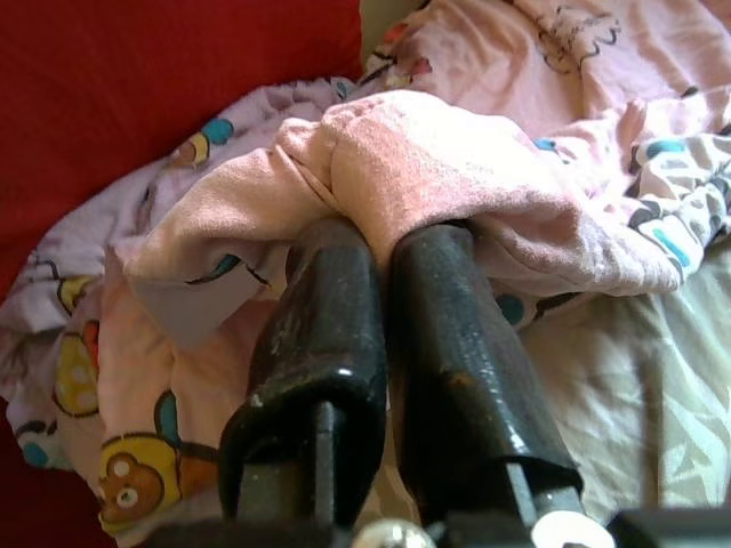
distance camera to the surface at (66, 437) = 0.383 meters.
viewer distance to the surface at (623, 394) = 0.325 meters.
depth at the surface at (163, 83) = 0.437 meters.
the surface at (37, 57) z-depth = 0.329 meters.
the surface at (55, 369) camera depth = 0.384 meters.
